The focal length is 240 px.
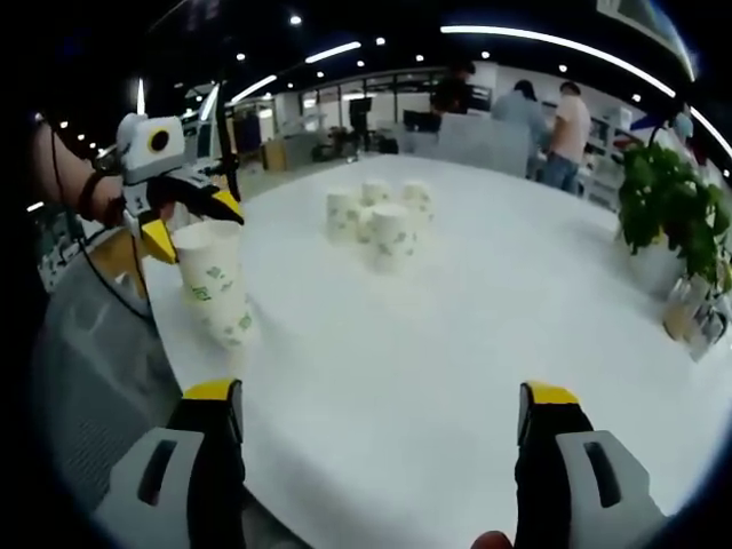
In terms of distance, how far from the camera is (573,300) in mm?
268

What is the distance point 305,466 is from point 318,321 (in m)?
0.157

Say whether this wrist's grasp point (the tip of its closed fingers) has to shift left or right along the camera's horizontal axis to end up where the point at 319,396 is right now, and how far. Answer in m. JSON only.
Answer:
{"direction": "left", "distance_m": 0.062}

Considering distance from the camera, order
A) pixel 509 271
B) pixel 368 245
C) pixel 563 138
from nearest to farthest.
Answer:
pixel 509 271 < pixel 368 245 < pixel 563 138

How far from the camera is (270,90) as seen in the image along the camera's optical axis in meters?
4.041

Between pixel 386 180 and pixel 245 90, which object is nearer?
pixel 386 180

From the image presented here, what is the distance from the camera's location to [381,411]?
0.179 metres

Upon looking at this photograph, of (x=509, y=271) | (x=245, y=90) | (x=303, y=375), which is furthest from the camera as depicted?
(x=245, y=90)

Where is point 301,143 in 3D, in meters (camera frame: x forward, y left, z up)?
(4.307, 1.595, 2.797)

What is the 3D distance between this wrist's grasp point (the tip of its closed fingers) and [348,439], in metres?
0.084

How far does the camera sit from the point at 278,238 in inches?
17.11

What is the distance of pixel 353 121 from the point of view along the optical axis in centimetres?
419.2

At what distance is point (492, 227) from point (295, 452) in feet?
1.614

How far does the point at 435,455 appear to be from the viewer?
0.143m

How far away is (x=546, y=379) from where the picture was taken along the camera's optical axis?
183 mm

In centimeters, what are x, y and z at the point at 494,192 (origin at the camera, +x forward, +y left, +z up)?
(66.3, -36.3, 26.7)

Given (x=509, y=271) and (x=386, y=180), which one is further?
(x=386, y=180)

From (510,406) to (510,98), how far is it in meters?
2.531

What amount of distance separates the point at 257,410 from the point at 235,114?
6263mm

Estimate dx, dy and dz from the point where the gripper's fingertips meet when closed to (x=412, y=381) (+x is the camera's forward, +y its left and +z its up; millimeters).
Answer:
(73, -19, -36)

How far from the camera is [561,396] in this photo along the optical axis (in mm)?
71

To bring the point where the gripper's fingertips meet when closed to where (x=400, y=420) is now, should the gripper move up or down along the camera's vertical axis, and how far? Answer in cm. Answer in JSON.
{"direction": "down", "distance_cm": 5.9}

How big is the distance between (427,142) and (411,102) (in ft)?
4.971

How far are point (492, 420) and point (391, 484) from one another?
0.317ft

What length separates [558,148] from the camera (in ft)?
4.803

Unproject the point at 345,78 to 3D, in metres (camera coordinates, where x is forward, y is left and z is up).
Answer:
(4.153, 0.744, 4.609)
